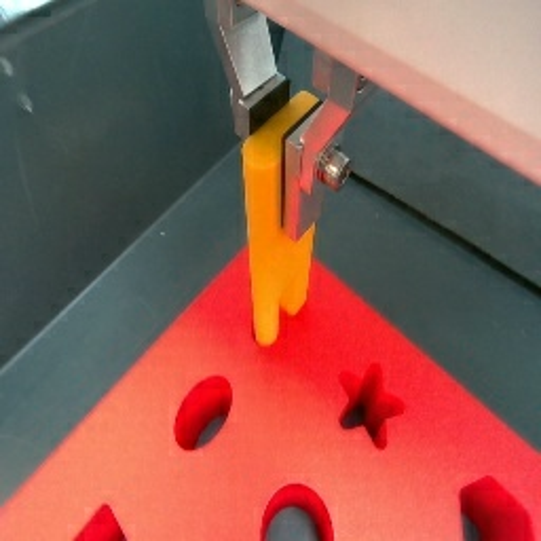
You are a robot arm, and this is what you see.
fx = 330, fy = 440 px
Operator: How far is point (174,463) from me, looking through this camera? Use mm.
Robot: 162 mm
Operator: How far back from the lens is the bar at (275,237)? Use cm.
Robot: 14.4 cm
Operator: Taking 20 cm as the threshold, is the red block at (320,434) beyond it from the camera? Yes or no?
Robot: no
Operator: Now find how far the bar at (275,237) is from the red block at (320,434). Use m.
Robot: 0.081 m
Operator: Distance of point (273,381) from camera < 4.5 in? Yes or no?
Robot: no
